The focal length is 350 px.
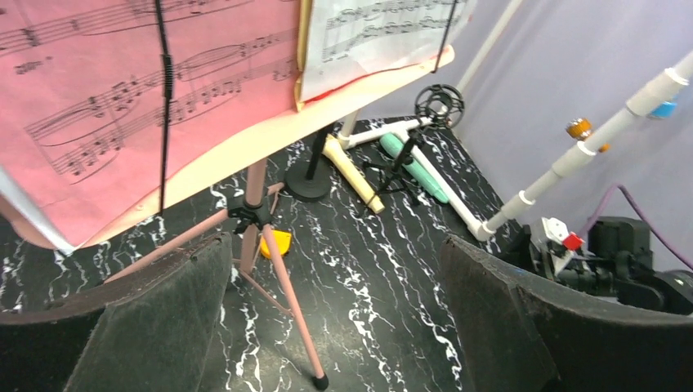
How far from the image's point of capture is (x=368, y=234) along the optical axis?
0.78m

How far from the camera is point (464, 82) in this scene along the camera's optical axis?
0.98m

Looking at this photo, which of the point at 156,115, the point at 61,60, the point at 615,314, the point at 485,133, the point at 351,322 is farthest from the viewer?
the point at 485,133

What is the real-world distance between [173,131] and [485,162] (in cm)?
96.9

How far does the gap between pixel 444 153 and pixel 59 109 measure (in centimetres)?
95.7

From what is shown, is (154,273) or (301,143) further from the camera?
(301,143)

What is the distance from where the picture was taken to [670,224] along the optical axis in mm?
653

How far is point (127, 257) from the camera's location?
2.010 ft

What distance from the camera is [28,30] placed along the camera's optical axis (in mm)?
132

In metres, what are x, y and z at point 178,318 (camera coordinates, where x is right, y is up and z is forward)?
(-0.047, -0.035, 0.103)

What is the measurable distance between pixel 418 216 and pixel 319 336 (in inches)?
14.75

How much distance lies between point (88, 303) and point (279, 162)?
765 mm

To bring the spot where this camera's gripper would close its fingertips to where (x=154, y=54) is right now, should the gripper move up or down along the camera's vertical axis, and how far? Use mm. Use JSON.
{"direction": "up", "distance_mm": 90}

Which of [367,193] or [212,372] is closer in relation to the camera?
[212,372]

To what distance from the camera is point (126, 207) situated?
197mm

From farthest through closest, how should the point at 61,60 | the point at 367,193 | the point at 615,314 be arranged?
the point at 367,193
the point at 61,60
the point at 615,314

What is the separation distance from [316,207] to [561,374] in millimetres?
719

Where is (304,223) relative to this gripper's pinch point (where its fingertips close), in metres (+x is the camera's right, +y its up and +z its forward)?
(-0.073, -0.033, 0.602)

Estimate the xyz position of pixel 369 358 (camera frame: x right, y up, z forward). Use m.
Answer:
(0.052, -0.281, 0.623)

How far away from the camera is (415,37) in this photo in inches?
12.74

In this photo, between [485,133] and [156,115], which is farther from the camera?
[485,133]

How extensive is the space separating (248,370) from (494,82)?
0.91m

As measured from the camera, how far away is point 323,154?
2.886 feet

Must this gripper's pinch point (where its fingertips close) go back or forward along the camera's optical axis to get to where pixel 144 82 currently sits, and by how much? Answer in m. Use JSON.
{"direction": "forward", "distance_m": 0.028}

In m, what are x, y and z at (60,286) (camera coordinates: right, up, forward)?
(-0.448, -0.139, 0.560)

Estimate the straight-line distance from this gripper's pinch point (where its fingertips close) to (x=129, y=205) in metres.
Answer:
0.13

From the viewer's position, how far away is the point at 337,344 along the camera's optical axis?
2.047 feet
